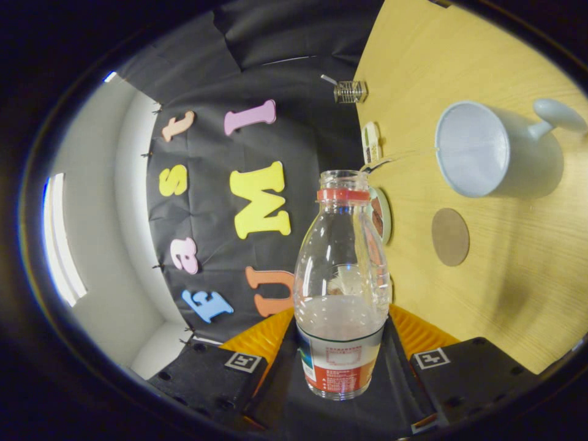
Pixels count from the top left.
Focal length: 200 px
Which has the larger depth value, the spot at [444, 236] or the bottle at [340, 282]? spot at [444, 236]
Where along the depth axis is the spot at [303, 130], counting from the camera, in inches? 30.9
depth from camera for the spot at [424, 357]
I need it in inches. 2.1
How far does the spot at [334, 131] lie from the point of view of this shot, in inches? 29.5
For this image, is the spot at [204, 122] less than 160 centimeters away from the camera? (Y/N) Y
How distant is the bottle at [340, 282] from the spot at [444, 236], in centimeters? 26.9
